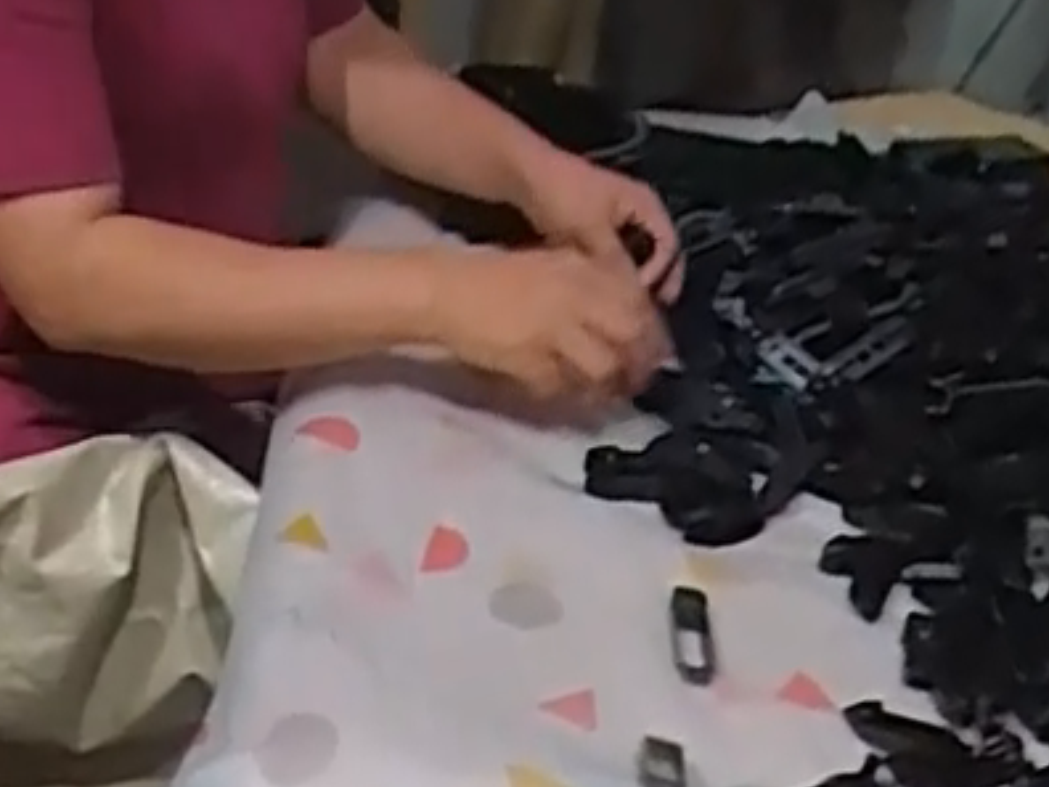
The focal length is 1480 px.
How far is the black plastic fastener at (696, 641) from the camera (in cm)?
65.3
